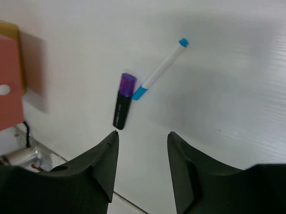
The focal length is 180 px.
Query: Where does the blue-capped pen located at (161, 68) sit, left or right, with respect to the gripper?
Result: For the blue-capped pen located at (161, 68), it's right.
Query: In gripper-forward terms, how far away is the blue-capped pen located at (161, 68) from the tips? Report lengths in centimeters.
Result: Roughly 13.1 cm.
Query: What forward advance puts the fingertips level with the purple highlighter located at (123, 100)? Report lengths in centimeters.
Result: Around 12.4 cm forward.
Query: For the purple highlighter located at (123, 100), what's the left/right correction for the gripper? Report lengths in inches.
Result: 1.3 in to the left or so.
